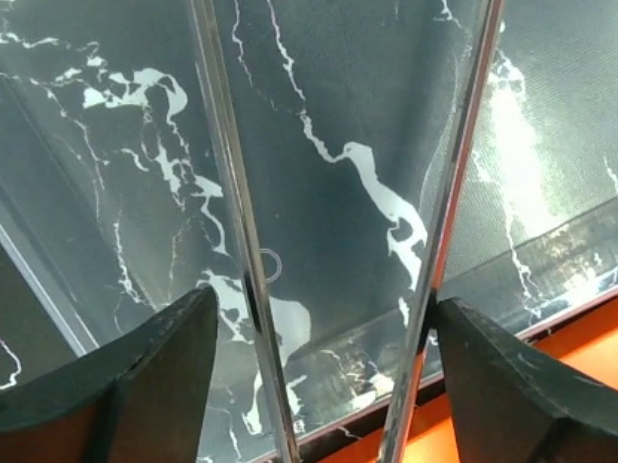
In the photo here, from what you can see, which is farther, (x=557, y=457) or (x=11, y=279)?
(x=11, y=279)

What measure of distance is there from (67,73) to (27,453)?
14.1 cm

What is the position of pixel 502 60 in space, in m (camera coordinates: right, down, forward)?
(0.056, -0.050, 0.166)

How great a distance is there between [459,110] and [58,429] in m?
0.139

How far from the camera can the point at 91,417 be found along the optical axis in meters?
0.075

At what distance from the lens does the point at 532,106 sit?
0.552 ft

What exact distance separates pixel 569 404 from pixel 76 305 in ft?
0.509

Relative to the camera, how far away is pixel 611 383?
0.186 m

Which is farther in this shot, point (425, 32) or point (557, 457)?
point (425, 32)

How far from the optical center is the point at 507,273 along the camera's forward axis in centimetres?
18.0

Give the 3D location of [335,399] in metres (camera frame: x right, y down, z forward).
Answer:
(0.009, 0.056, 0.193)

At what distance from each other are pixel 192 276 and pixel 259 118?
0.054 meters

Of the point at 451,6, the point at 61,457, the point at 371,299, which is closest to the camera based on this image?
the point at 61,457

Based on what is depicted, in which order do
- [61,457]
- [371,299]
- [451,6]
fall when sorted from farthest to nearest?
[371,299], [451,6], [61,457]

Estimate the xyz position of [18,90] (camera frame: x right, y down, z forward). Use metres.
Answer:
(-0.086, -0.042, 0.177)

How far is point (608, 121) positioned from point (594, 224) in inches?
1.23

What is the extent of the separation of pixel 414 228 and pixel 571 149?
0.172 ft

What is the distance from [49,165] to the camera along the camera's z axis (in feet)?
0.592

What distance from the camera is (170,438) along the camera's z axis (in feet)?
0.363

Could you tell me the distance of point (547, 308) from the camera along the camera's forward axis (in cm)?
18.1

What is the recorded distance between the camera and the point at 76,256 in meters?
0.186

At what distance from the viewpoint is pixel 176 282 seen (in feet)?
0.614

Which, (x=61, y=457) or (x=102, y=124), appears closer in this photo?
(x=61, y=457)
